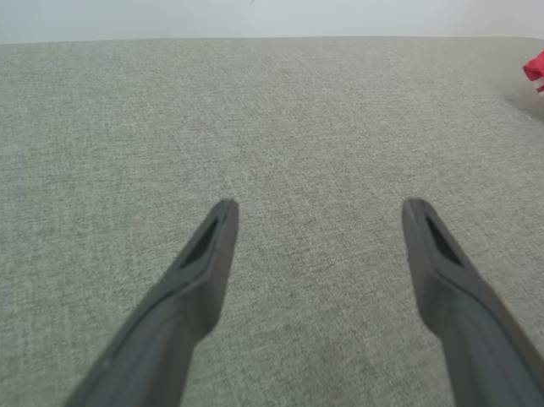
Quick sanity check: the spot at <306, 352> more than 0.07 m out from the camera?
yes
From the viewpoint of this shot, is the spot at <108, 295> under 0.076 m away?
no
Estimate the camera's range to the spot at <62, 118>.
0.216 m
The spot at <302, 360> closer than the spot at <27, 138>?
yes
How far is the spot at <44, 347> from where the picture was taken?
0.130 m
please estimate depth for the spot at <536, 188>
0.223 m
